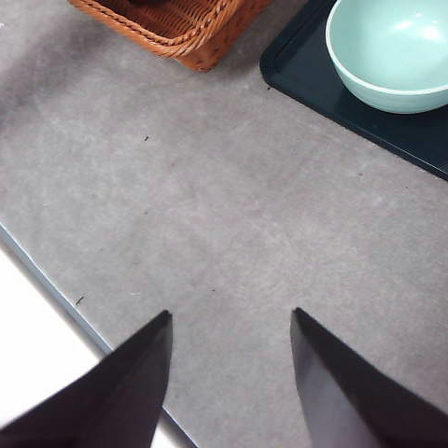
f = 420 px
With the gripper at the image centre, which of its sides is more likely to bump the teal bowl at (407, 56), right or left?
right
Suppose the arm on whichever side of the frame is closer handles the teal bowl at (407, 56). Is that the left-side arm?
no
